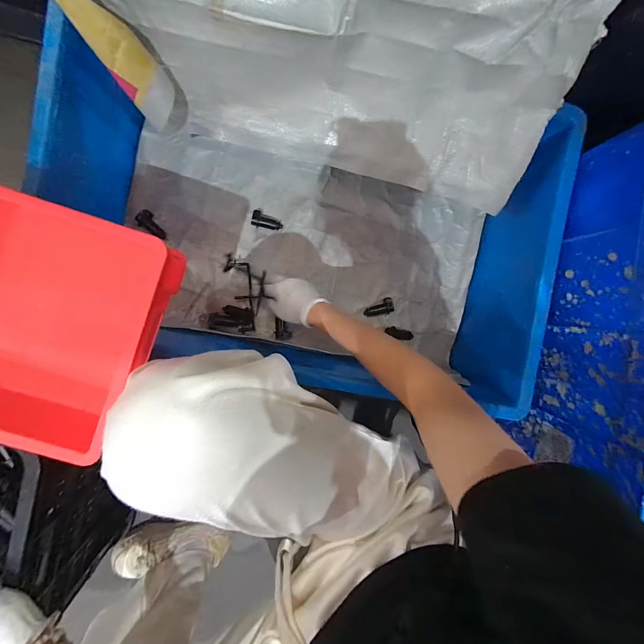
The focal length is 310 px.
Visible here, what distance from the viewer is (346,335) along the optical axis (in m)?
0.43

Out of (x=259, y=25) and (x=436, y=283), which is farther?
(x=436, y=283)

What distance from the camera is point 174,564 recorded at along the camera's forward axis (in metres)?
0.56

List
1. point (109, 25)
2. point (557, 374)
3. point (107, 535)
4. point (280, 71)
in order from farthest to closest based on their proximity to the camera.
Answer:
1. point (107, 535)
2. point (557, 374)
3. point (280, 71)
4. point (109, 25)

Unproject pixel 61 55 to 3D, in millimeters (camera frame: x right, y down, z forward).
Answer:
(-359, -367, 402)

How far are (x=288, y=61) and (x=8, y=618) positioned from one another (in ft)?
2.42

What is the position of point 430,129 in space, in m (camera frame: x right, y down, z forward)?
(0.169, -0.304, 0.469)

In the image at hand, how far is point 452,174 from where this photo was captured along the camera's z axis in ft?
1.62

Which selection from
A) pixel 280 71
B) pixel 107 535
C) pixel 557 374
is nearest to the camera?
pixel 280 71

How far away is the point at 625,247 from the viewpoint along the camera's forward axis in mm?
396

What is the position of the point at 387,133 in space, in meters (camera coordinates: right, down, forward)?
(0.106, -0.310, 0.489)

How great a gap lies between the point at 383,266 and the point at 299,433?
1.524 feet

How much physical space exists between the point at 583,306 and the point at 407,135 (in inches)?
14.62

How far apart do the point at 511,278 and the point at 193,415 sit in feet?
1.82

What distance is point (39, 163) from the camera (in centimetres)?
39.3

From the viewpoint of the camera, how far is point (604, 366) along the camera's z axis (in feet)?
1.36

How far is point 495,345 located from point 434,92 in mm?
427

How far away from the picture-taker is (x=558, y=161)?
47.8 centimetres

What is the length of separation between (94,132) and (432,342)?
0.73 metres

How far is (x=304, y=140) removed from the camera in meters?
0.51

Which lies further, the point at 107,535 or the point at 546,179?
the point at 107,535

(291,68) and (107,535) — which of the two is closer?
(291,68)

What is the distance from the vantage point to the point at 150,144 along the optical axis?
58.3 cm
